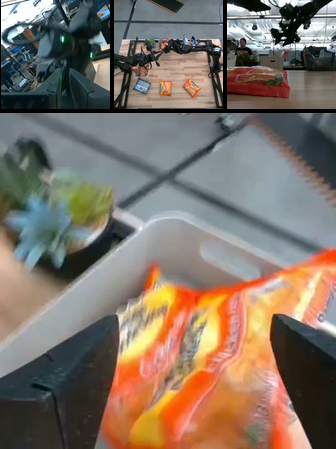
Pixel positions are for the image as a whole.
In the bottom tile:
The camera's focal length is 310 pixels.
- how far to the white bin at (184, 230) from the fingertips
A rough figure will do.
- Right now, the white bin at (184, 230) is 16 centimetres from the gripper tips.
